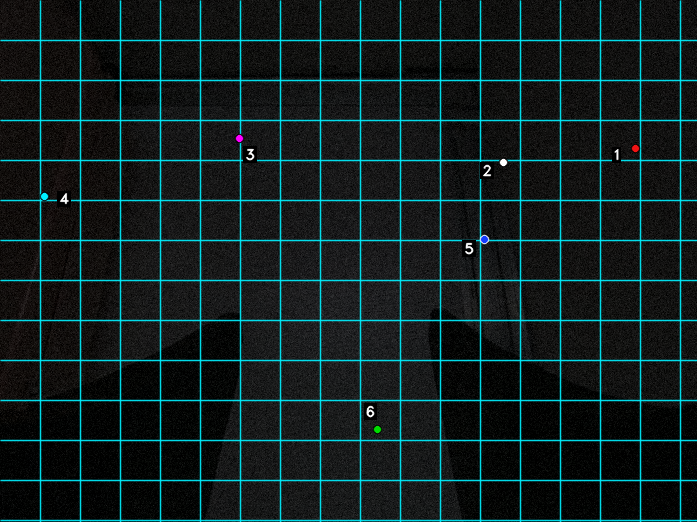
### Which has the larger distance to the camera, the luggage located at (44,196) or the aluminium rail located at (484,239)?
the aluminium rail

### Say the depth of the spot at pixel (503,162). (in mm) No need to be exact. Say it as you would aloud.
four hundred fifty-seven millimetres

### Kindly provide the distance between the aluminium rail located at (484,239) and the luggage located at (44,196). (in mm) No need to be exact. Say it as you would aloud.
three hundred eighty-two millimetres

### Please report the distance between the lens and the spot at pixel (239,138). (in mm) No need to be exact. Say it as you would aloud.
four hundred seventy-one millimetres

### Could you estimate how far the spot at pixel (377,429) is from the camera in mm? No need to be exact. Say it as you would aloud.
three hundred eighty millimetres

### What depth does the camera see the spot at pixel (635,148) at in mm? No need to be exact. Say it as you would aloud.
two hundred sixty-two millimetres

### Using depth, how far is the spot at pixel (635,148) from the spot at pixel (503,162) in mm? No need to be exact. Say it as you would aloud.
one hundred ninety-nine millimetres

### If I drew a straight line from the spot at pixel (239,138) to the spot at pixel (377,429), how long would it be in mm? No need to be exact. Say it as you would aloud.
three hundred thirty-two millimetres

